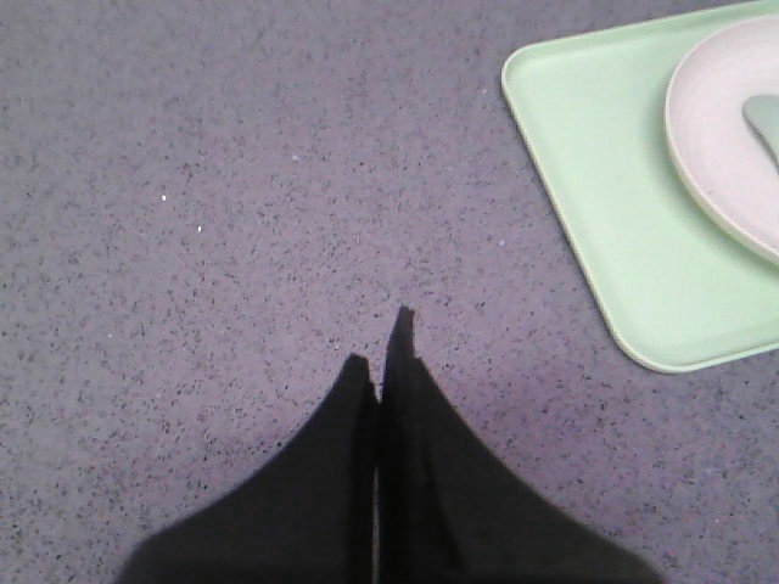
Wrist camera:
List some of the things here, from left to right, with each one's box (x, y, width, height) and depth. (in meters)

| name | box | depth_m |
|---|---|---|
| light green tray | [503, 0, 276, 372] | 0.373 |
| white plate | [665, 16, 114, 248] | 0.413 |

